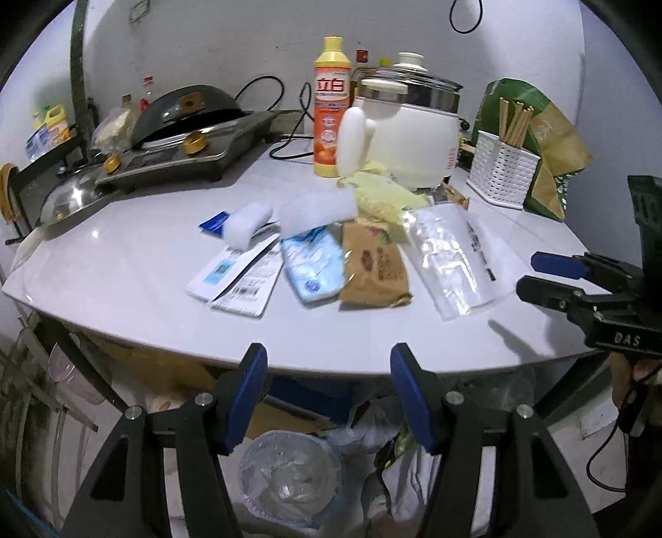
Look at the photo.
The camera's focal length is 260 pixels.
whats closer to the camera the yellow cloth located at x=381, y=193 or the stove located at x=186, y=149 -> yellow cloth
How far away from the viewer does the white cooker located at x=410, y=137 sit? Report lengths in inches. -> 11.3
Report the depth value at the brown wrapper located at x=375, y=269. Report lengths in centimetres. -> 19.7
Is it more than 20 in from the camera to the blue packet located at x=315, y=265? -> no
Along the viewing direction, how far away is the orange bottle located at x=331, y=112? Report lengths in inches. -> 12.1
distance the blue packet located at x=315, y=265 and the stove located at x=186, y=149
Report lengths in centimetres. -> 29.7
